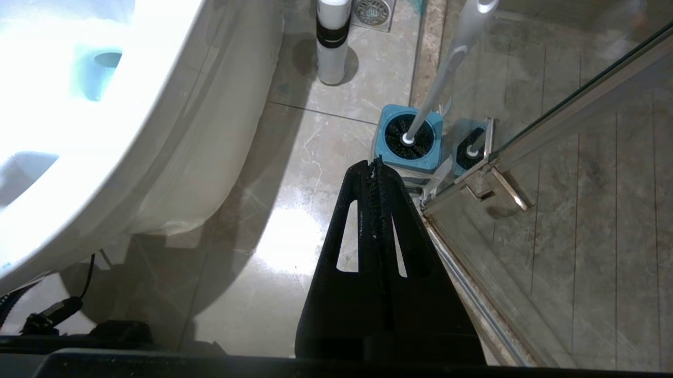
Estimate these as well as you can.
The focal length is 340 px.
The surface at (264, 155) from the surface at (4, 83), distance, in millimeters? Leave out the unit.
385

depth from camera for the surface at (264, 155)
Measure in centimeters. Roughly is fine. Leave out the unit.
69

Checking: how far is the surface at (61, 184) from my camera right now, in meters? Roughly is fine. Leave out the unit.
0.26

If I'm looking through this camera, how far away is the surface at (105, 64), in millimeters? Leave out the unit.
492

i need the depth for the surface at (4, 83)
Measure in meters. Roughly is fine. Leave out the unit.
0.42

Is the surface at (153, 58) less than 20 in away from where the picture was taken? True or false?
true

